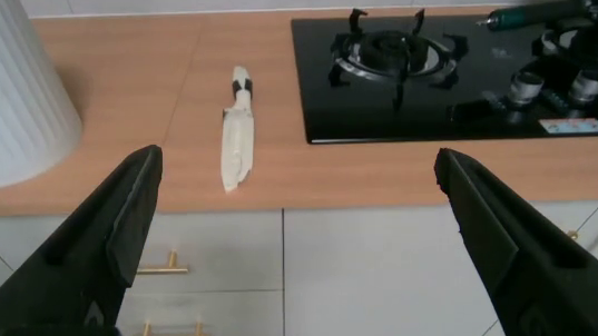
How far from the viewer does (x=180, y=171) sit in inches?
17.47

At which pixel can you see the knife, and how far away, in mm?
(237, 139), 476 mm

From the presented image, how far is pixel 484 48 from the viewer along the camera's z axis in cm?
66.6

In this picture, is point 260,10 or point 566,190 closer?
point 566,190

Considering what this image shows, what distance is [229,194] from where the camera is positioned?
0.424 meters

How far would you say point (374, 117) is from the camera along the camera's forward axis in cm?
52.5

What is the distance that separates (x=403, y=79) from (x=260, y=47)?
0.266m

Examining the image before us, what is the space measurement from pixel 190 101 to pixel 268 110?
0.123 meters

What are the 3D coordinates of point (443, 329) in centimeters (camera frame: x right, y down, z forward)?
(29.9, 33.7, 77.6)

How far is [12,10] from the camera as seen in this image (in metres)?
0.368

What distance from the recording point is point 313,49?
2.138 feet

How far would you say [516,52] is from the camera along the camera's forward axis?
658 millimetres

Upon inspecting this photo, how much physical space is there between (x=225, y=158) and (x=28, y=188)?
0.237 metres

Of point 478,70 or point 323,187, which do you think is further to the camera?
point 478,70

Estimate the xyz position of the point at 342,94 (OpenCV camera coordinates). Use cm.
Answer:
(6.5, -11.4, 56.1)

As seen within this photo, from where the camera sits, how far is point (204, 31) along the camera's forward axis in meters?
0.715

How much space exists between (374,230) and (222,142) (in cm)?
23.1

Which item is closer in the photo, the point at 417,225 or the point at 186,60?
the point at 417,225
